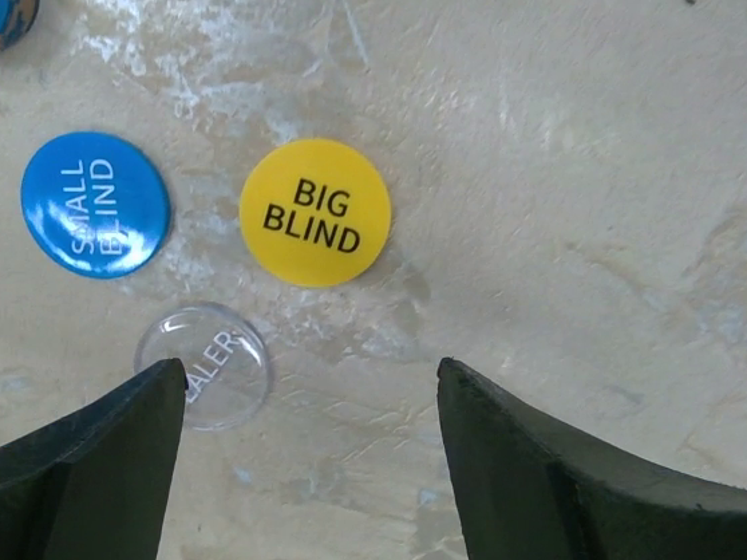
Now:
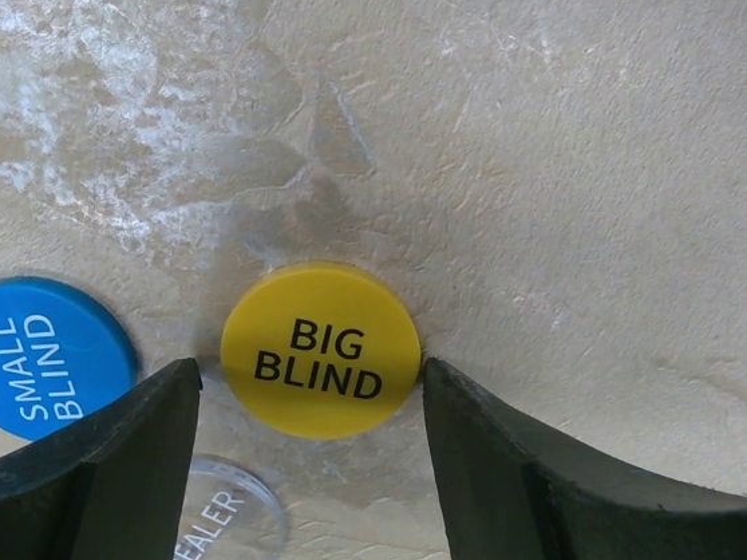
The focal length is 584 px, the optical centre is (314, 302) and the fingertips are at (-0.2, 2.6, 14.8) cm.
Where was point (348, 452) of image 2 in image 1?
[328, 308]
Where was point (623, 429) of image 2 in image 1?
[542, 303]
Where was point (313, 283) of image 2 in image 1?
[316, 151]
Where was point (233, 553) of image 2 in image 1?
[224, 398]
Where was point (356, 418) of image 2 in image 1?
[337, 270]
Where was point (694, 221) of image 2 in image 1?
[593, 131]
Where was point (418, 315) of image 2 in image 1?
[392, 189]
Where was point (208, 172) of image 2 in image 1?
[248, 59]
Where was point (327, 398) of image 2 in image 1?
[316, 250]
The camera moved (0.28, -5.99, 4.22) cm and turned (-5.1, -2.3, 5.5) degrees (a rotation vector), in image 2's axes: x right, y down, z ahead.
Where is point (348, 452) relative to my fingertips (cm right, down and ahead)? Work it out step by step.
Match in image 1: (328, 308)
Lens distortion: small
With the camera's turn undone = (328, 308) rotated by (5.1, 2.3, -5.5) degrees = (350, 253)
Shift in y = 253 - 452 = -199 px
Pixels from centre = 253 - 302 = -49 px
Depth = (focal length * move down - pixels from centre * move ahead) / shift = (584 * (-5.99) - (-49) * 4.22) / (-199) = (-3498.16 - (-206.78)) / (-199) = -3291.38 / (-199) = 16.5 cm
Right of the camera = (x - centre x) * depth / focal length = (348 - 314) * 16.5 / 584 = 1.0 cm
Down from the camera = (y - centre y) * depth / focal length = (452 - 302) * 16.5 / 584 = 4.2 cm
From the fingertips = (right, down, depth) - fingertips = (1.0, 4.2, 16.5) - (-0.2, 2.6, 14.8) = (1.2, 1.6, 1.7) cm
Between the fingers? no
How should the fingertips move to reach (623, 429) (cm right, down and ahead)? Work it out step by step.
Match in image 1: (542, 303)
Lens distortion: small
With the camera's turn undone = (542, 303) rotated by (5.1, 2.3, -5.5) degrees = (567, 227)
Shift in y = 227 - 429 = -202 px
Pixels from centre = 227 - 302 = -75 px
Depth = (focal length * move down - pixels from centre * move ahead) / shift = (584 * (-5.99) - (-75) * 4.22) / (-202) = (-3498.16 - (-316.5)) / (-202) = -3181.66 / (-202) = 15.8 cm
Right of the camera = (x - centre x) * depth / focal length = (623 - 314) * 15.8 / 584 = 8.4 cm
Down from the camera = (y - centre y) * depth / focal length = (429 - 302) * 15.8 / 584 = 3.4 cm
From the fingertips = (right, down, depth) - fingertips = (8.4, 3.4, 15.8) - (-0.2, 2.6, 14.8) = (8.6, 0.8, 1.0) cm
Between the fingers? no
